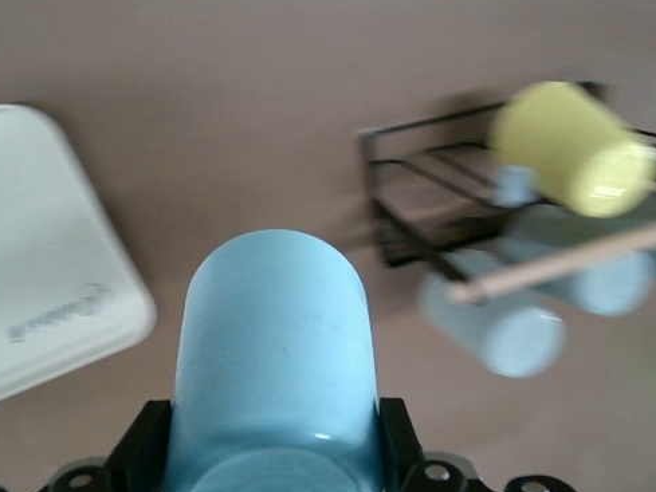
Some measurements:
(1) Less than 940 millimetres between the lens and the rack at (412, 184)? Yes or no? It may not be in the frame, in which case answer not visible.
Solution: yes
(2) Please tell me the depth of the surface at (112, 422) as seen from the camera. Report lengths in millimeters.
Solution: around 488 millimetres
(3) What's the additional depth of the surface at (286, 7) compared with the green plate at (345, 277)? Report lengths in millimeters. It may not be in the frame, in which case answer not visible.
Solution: not visible
(4) Compute the depth of the blue cup at (274, 365) in camera coordinates. Report lengths in millimeters. It may not be in the frame, in which case answer not visible.
Solution: around 133 millimetres
(5) Depth reading at the surface at (255, 400)? Report lengths in millimeters.
Solution: around 124 millimetres
